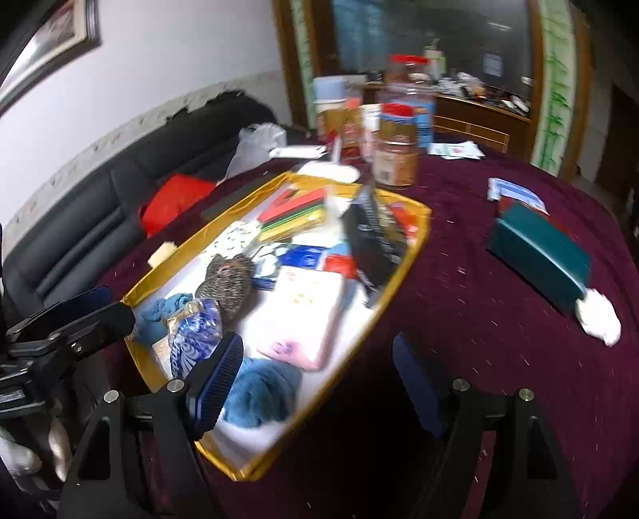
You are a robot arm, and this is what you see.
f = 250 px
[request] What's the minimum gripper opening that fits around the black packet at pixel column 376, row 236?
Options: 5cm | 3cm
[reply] 5cm
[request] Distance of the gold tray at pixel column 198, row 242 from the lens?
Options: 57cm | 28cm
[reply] 28cm
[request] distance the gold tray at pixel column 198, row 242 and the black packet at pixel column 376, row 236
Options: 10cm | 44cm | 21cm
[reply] 21cm
